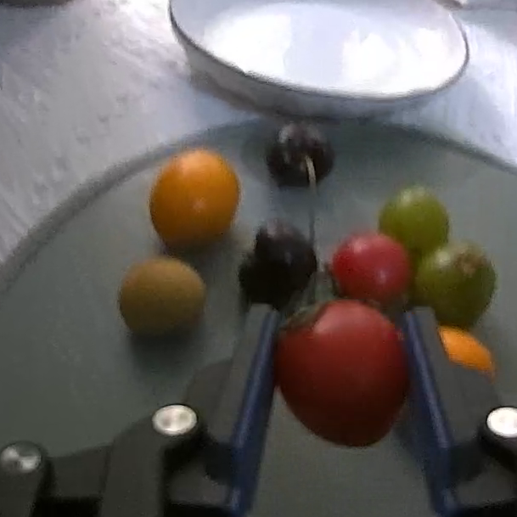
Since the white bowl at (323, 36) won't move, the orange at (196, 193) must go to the right in the image to meet it.
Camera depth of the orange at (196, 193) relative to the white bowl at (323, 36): closer.
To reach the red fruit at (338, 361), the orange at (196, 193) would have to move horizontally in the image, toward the right.
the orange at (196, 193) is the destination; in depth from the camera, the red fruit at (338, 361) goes farther
